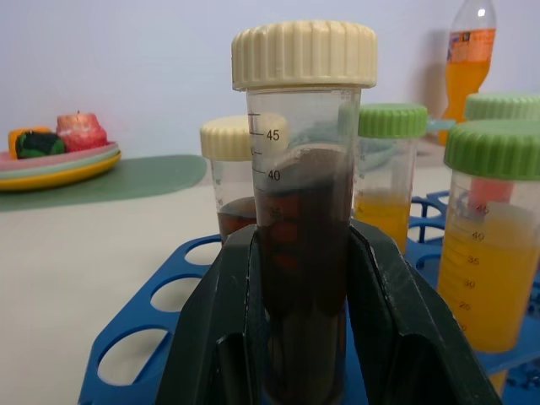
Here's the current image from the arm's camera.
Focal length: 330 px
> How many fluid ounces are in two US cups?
Two US cups hold 16 US fluid ounces.
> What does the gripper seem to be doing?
It seems to be gripping a tube of dark liquid at the blue rack.
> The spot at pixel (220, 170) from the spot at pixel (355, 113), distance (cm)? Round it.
7cm
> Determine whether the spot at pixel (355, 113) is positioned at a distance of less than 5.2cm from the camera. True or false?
false
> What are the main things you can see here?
Capped tubes, a blue rack, stacked plates, a bottle and gripper fingers
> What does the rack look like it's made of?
Blue plastic
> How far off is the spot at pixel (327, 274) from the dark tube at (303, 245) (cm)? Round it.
1cm
